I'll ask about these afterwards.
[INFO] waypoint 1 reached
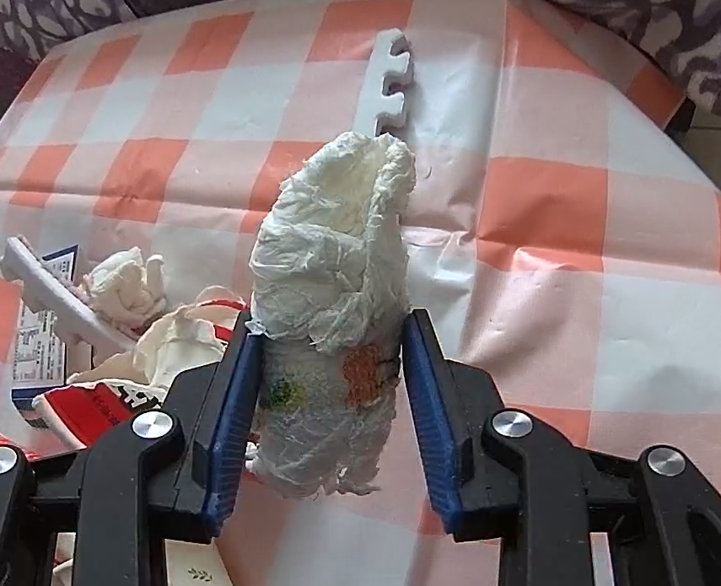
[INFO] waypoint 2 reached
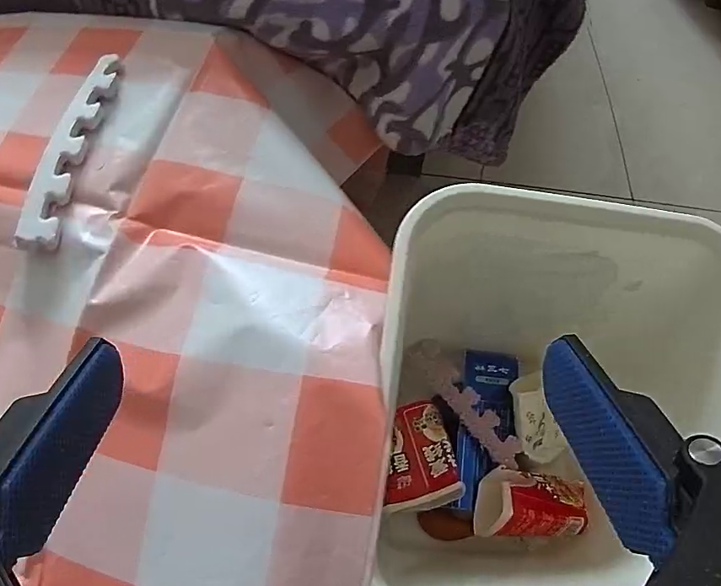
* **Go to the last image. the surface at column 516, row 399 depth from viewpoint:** 42.7 centimetres
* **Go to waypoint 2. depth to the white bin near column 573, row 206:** 26.4 centimetres
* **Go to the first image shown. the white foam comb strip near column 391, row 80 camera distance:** 24.4 centimetres
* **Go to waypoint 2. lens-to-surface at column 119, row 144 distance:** 27.1 centimetres
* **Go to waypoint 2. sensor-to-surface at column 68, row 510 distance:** 19.7 centimetres
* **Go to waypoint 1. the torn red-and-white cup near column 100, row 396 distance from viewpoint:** 17.2 centimetres
